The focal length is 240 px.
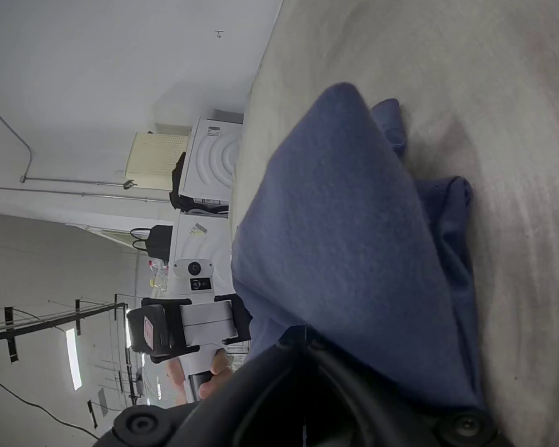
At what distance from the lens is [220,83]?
128.3 centimetres

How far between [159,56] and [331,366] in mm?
1552

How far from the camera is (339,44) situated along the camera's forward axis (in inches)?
4.97

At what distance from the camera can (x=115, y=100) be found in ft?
4.367

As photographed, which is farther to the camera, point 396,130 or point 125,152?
point 125,152

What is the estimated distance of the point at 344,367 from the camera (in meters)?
0.068

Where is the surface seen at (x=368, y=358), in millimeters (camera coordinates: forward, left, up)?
(63, -27, -43)

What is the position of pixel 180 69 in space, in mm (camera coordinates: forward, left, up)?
(1144, 609, 904)

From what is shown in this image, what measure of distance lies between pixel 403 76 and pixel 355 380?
111mm

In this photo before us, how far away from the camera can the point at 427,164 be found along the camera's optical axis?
66 mm

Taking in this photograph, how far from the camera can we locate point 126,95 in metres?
1.300

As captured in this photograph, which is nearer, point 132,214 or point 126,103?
point 126,103

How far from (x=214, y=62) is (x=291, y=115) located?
125.2cm

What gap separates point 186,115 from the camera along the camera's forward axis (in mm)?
1583

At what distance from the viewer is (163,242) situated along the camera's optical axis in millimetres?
1321

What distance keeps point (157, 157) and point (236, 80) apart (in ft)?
2.584

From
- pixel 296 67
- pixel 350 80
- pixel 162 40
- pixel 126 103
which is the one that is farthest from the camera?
pixel 126 103

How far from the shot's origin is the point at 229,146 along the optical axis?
143.2cm

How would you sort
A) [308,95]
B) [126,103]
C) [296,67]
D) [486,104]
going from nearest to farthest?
[486,104]
[308,95]
[296,67]
[126,103]

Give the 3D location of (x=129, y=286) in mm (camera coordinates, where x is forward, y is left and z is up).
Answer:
(3213, 2405, -963)

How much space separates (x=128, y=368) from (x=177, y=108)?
144.25 inches

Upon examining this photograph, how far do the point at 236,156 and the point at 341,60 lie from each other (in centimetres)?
137.1

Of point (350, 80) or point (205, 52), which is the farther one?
point (205, 52)
